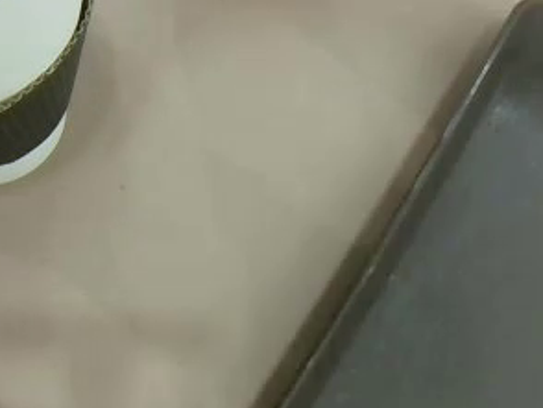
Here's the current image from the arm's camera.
Prompt: the depth at the surface at column 301, row 357?
Options: 0.065 meters | 0.102 meters | 0.161 meters | 0.254 meters
Response: 0.254 meters

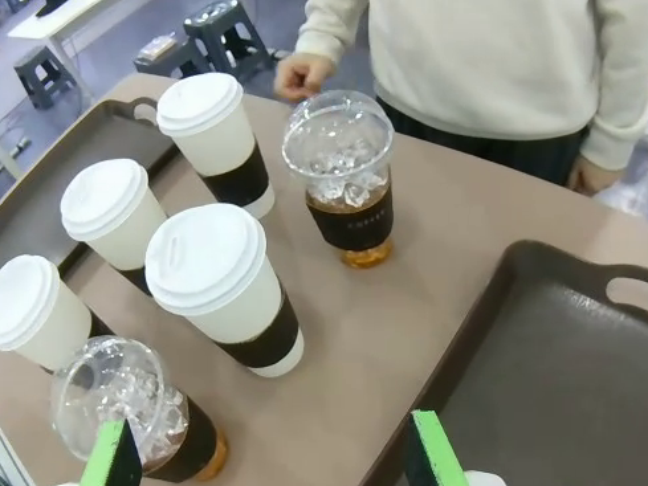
Prompt: the depth at the surface at column 97, row 321?
Options: 1.275 meters | 0.242 meters | 0.732 meters | 0.421 meters
Response: 0.421 meters

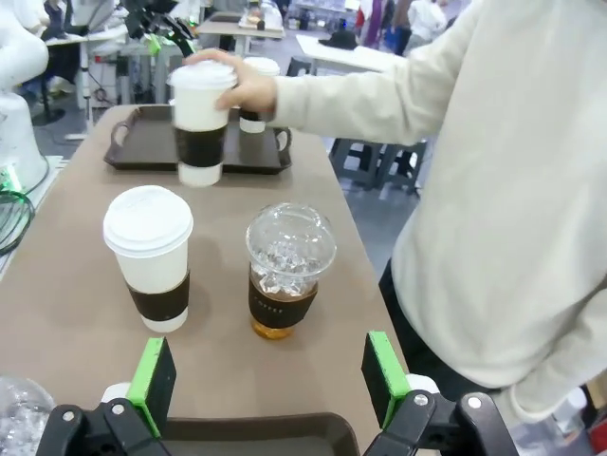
Prompt: the depth at the surface at column 564, row 213?
Options: 0.132 meters | 1.254 meters | 0.593 meters | 0.280 meters
Response: 0.280 meters

